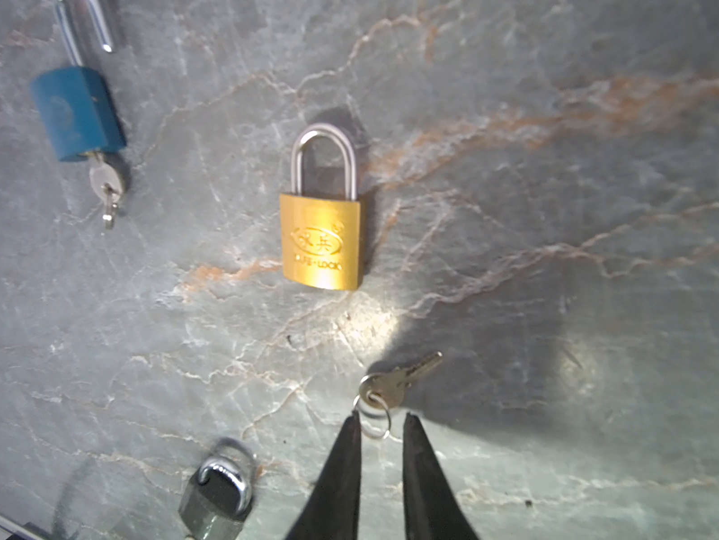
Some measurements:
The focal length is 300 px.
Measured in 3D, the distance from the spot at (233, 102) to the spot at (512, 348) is 10.9 cm.
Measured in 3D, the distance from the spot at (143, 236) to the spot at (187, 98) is 5.7 cm.
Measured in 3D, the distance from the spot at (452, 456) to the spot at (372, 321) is 5.2 cm.
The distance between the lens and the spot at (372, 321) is 10.0 cm.
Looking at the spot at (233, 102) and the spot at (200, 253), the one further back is the spot at (200, 253).
